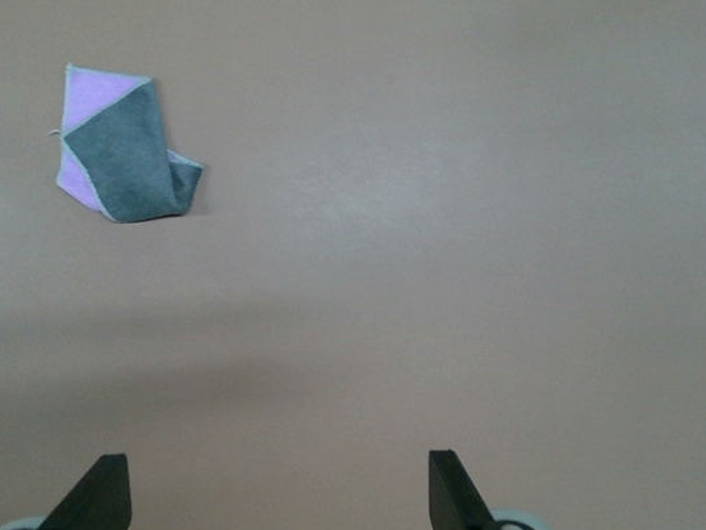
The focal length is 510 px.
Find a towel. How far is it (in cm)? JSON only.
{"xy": [126, 157], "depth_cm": 60.8}
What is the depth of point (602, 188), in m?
0.64
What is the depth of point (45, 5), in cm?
59.7
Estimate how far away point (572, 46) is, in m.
0.63
